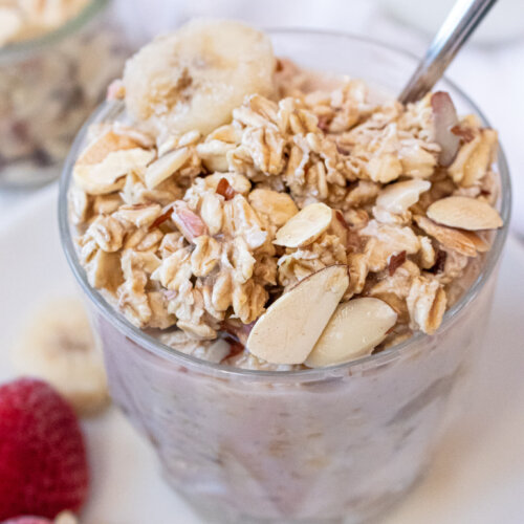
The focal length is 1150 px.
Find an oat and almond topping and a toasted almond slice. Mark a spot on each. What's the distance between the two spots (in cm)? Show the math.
Oat and almond topping: pixel (281, 214), depth ≈ 20.6 cm
Toasted almond slice: pixel (299, 318), depth ≈ 19.7 cm
Difference across the image ≈ 1.8 cm
Depth difference = 20.6 - 19.7 = 0.9 cm
Total distance = √(difference across the image² + depth difference²) = √(1.8² + 0.9²) = 2.0 cm
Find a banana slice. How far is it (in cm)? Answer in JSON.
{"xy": [198, 75], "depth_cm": 22.6}
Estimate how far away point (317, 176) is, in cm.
20.8
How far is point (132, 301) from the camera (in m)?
0.203
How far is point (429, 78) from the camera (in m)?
0.236
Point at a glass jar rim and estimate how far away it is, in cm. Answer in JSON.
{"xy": [276, 374], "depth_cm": 19.7}
